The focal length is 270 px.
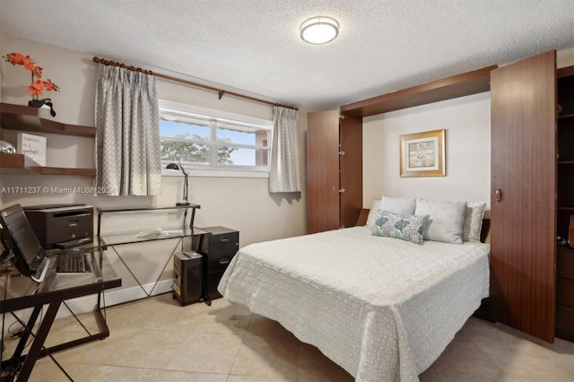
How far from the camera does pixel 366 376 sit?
1246 mm

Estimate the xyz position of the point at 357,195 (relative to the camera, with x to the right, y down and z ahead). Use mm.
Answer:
(1016, 71, 3875)

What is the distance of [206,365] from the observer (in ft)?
5.81

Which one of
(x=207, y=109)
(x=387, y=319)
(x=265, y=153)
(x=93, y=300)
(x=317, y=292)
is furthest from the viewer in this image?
(x=265, y=153)

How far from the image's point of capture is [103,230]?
2.58 metres

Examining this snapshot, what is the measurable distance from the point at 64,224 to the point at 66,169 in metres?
0.47

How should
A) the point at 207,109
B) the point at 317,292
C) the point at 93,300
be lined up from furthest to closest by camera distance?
1. the point at 207,109
2. the point at 93,300
3. the point at 317,292

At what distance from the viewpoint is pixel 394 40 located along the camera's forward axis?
2.22m

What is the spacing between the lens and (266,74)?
2.94 m

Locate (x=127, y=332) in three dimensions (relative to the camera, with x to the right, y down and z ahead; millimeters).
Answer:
(-1279, 1135, 2158)

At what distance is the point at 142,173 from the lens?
266 centimetres

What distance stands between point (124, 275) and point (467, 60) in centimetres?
398

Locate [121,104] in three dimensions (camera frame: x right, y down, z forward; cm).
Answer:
(-157, -82, 255)

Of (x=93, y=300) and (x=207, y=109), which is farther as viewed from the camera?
(x=207, y=109)

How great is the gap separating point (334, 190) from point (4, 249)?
3126mm

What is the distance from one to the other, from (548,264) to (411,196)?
1.52 meters

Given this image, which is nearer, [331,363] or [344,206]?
[331,363]

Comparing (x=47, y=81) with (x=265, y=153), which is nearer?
(x=47, y=81)

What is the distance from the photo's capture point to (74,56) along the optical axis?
7.95 ft

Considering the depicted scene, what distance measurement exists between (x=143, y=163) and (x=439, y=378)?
9.66 feet

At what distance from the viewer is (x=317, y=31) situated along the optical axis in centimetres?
200

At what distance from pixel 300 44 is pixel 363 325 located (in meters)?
2.16

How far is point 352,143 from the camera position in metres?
3.82
